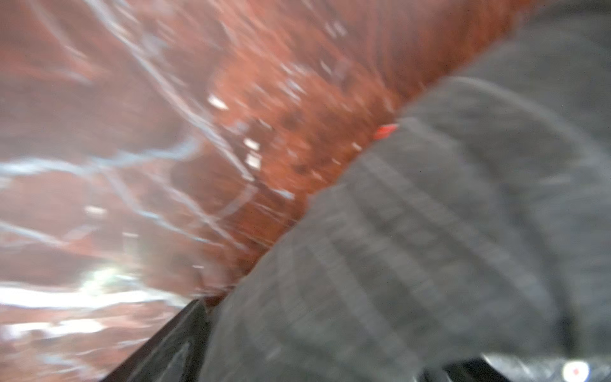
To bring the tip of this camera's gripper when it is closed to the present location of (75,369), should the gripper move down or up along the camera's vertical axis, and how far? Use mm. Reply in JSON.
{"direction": "down", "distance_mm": 32}

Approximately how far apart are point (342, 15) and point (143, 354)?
113 mm

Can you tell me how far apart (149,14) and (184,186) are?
4.8cm

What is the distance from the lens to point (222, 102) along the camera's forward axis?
7.0cm

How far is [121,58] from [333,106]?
0.213ft

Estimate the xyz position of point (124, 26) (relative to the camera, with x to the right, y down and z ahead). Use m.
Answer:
(-0.051, -0.043, 0.060)

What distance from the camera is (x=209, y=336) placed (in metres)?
0.09

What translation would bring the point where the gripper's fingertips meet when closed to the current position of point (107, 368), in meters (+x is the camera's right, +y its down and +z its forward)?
(-0.099, 0.033, 0.014)

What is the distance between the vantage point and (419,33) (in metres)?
0.07

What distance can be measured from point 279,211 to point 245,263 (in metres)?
0.03

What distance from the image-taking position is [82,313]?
0.309ft

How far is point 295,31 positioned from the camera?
0.07 metres

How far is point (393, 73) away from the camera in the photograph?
7.2cm

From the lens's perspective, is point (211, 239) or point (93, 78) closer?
point (93, 78)

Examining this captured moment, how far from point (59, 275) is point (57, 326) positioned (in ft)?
0.09

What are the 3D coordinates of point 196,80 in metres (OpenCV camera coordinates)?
(-0.034, -0.032, 0.067)

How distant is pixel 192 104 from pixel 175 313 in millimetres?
89

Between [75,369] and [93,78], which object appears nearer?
[93,78]

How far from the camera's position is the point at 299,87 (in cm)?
7.1

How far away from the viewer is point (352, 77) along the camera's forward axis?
0.07 meters

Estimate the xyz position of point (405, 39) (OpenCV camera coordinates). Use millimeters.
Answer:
(32, -45, 69)

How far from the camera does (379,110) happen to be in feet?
0.25

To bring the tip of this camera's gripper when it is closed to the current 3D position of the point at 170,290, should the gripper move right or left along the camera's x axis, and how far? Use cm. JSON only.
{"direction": "left", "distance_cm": 5.9}

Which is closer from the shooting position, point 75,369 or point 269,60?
point 269,60

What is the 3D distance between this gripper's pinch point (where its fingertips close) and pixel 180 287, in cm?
5.5
